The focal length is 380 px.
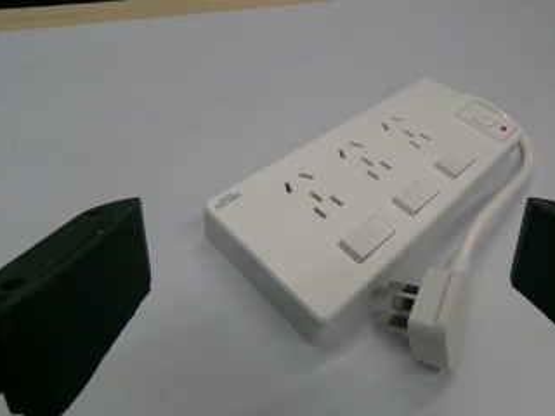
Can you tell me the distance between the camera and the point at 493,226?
222 millimetres

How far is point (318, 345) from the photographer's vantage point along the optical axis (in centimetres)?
17.3

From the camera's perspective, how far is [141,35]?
0.35m

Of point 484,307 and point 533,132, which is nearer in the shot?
point 484,307

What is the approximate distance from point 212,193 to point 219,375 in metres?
0.11

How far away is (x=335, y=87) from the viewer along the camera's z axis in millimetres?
314

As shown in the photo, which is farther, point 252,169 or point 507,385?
point 252,169

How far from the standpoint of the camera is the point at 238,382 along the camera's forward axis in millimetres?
162

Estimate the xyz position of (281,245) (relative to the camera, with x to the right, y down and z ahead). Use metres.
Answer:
(0.002, 0.018, 0.181)

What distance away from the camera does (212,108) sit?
284mm

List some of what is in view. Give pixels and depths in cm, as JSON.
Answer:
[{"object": "plug", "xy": [434, 318], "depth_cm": 15.0}, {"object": "power strip", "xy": [363, 196], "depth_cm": 20.2}]

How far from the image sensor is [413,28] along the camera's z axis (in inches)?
15.88

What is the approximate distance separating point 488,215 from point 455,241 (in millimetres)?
24

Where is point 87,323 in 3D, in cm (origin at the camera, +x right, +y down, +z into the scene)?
(-3.5, 2.2, 7.3)

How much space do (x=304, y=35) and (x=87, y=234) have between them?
35.0 centimetres

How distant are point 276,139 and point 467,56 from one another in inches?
9.64

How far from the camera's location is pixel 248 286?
0.628 ft

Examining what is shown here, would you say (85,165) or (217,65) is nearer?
(85,165)
